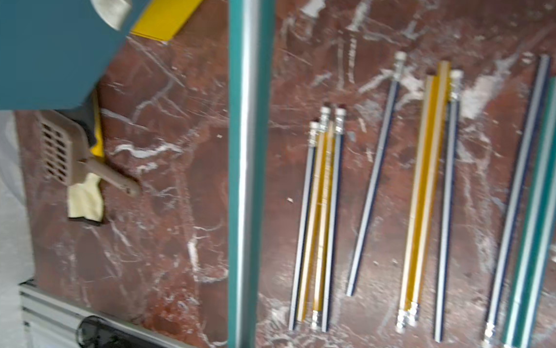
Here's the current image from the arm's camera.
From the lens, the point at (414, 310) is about 27 cm away.
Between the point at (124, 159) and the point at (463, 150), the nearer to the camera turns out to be the point at (463, 150).
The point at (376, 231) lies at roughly 28 cm from the camera.
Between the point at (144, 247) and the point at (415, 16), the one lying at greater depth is the point at (144, 247).
